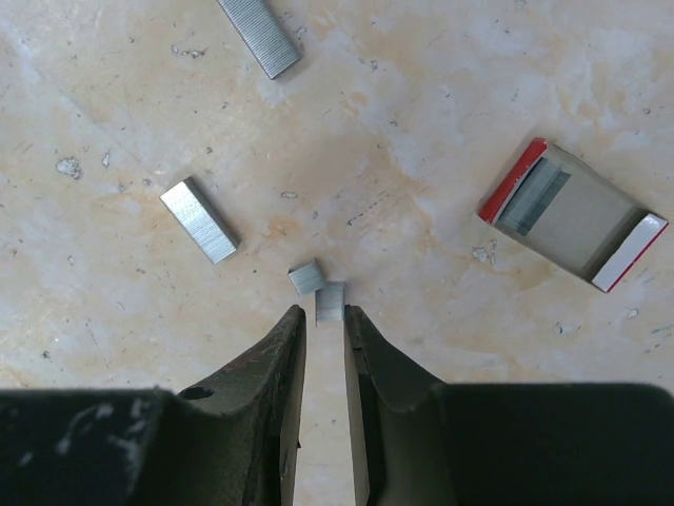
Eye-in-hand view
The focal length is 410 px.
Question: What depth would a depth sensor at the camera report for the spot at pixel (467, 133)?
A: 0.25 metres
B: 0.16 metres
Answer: B: 0.16 metres

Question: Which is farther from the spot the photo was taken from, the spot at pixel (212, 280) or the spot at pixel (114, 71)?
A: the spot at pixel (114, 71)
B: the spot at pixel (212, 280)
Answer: B: the spot at pixel (212, 280)

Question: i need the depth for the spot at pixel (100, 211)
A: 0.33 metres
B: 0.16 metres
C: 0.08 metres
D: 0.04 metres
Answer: B: 0.16 metres

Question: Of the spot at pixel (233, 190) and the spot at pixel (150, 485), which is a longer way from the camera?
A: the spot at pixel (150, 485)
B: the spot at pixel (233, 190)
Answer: B: the spot at pixel (233, 190)

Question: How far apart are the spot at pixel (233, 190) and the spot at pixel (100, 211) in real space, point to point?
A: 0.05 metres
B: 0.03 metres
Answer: A: 0.05 metres

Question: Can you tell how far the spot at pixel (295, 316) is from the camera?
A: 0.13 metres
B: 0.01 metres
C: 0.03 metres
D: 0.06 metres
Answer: A: 0.13 metres

